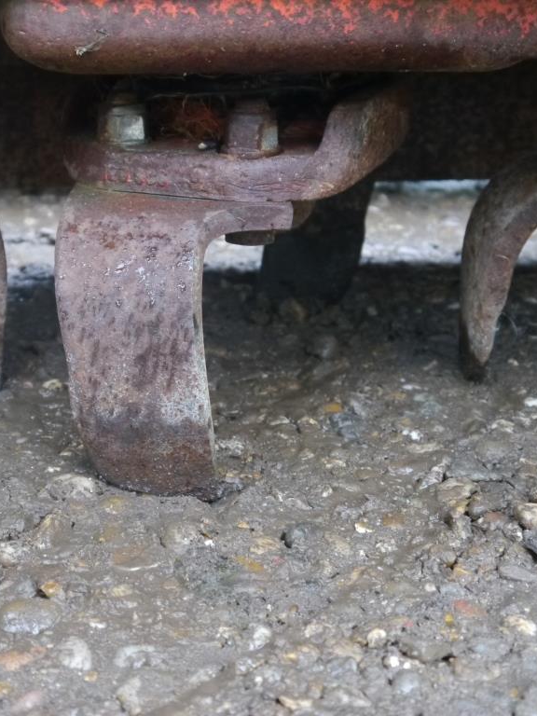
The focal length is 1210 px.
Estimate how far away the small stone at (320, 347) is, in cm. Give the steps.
Opposite edges: (306, 348), (338, 348)
Actual size ~ 2.0 cm
Size in the image = 338 - 306 = 32 px
Distance = focal length * actual size / size in the image = 1210 * 2.0 / 32 = 75.6 cm
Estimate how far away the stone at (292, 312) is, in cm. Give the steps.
Opposite edges: (278, 310), (307, 310)
Actual size ~ 1.8 cm
Size in the image = 307 - 278 = 29 px
Distance = focal length * actual size / size in the image = 1210 * 1.8 / 29 = 75.1 cm
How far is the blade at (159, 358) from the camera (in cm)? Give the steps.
Opposite edges: (173, 197), (173, 495)
Actual size ~ 14.5 cm
Size in the image = 495 - 197 = 298 px
Distance = focal length * actual size / size in the image = 1210 * 14.5 / 298 = 58.9 cm
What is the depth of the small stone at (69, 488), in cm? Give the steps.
Opposite edges: (45, 487), (99, 486)
Actual size ~ 2.6 cm
Size in the image = sqrt((99 - 45)**2 + (487 - 486)**2) = 54 px
Distance = focal length * actual size / size in the image = 1210 * 2.6 / 54 = 58.3 cm
